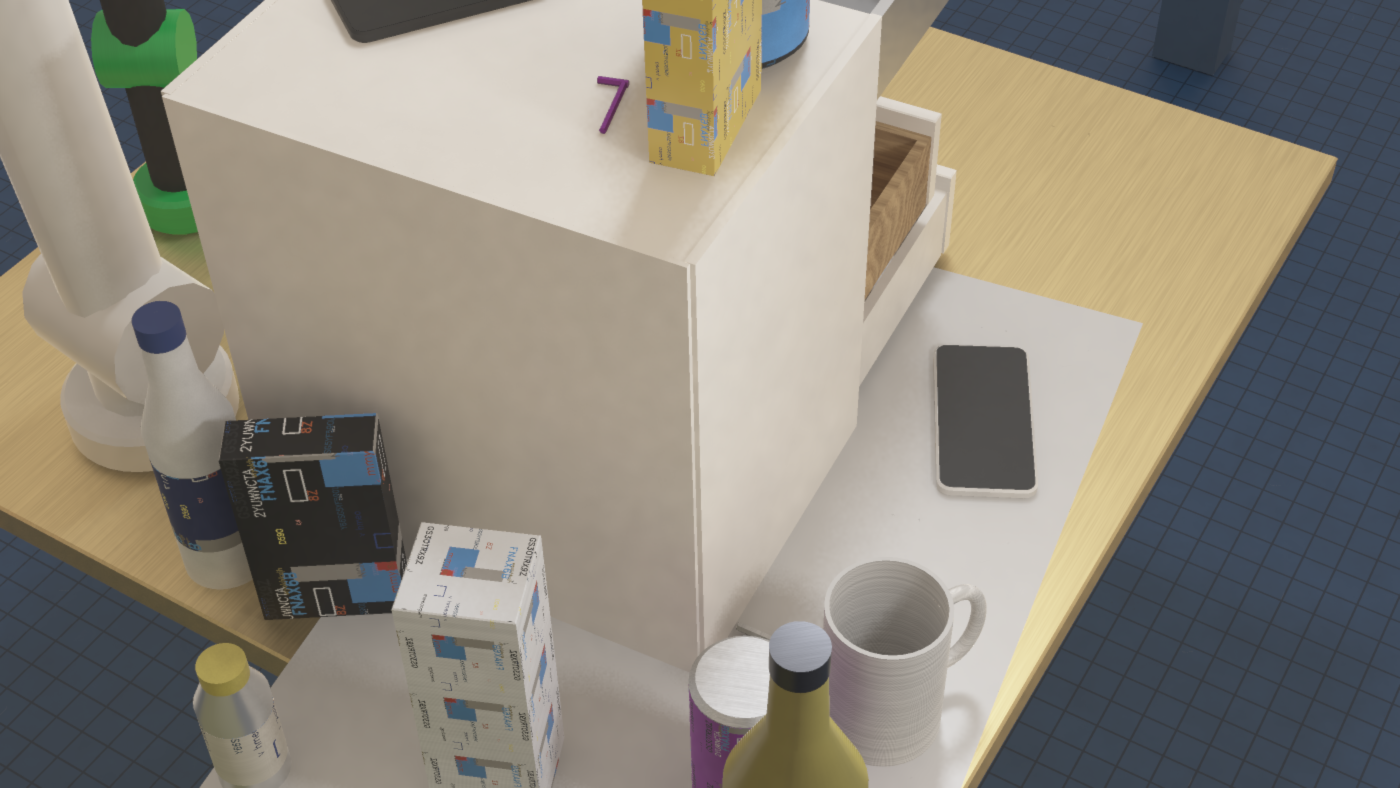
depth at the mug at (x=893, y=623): 1.23 m.
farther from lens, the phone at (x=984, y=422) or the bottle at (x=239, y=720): The phone.
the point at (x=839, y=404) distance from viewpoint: 1.36 m.
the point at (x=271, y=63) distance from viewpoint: 1.14 m.
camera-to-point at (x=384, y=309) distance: 1.16 m.
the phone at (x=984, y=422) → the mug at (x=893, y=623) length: 0.24 m.
